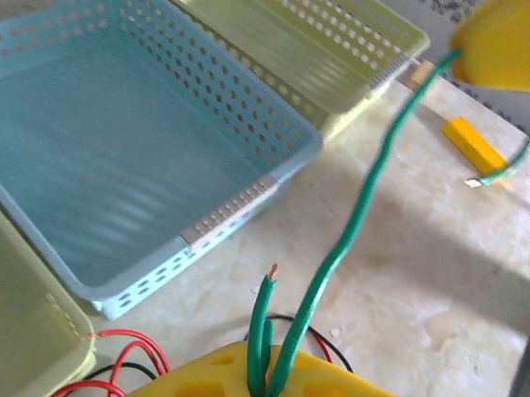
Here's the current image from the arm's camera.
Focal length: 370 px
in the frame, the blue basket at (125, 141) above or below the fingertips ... above
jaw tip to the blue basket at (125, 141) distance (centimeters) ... 30.7
